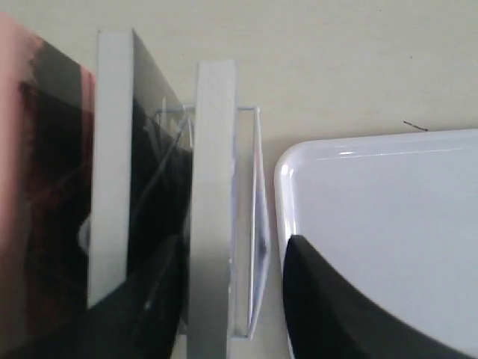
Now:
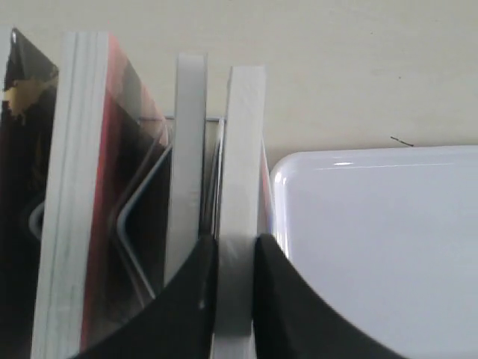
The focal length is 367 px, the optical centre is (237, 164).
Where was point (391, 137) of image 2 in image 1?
[404, 122]
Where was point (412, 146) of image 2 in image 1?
[425, 130]
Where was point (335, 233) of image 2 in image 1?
[347, 226]
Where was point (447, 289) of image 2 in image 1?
[466, 280]
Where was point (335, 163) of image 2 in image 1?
[341, 152]
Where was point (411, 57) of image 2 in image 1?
[422, 35]
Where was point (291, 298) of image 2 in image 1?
on the gripper
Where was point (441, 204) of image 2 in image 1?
[458, 191]
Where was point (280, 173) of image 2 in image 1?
[286, 165]
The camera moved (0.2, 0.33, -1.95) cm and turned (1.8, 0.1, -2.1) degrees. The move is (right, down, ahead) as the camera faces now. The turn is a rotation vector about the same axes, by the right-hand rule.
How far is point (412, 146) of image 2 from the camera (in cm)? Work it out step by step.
In image 1: (425, 130)
Lens distortion: small
With the camera's turn undone = (425, 130) rotated by (-1.8, -0.1, 2.1) degrees = (425, 148)
Disparity in x = 425 - 412 = 13 px
Pixels from centre = 425 - 237 = 188 px
Depth = (focal length * move right - pixels from centre * move ahead) / disparity = (367 * 0.2 - 188 * (-1.95)) / 13 = (73.4 - (-366.6)) / 13 = 440 / 13 = 33.8 cm
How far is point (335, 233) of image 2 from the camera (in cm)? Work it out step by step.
In image 1: (347, 226)
Lens distortion: small
With the camera's turn undone = (347, 226) rotated by (-1.8, -0.1, 2.1) degrees = (344, 242)
Disparity in x = 344 - 335 = 9 px, too small to triangulate
Depth by eye: about 33.1 cm
